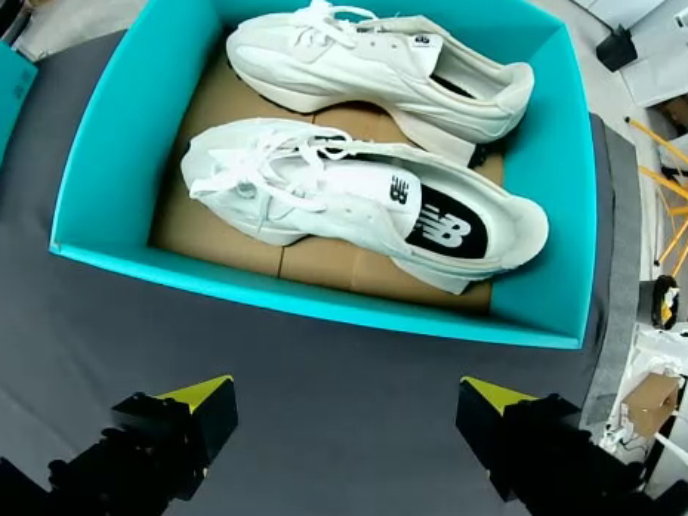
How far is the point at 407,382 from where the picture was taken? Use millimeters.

approx. 290 millimeters

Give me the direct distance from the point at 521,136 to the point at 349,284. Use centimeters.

approx. 22.8 centimeters

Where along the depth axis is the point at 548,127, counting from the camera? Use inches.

approx. 8.4 inches

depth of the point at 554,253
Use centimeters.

approx. 20.0 centimeters

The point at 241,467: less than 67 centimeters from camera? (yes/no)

yes

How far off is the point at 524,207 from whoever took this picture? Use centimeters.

approx. 19.6 centimeters

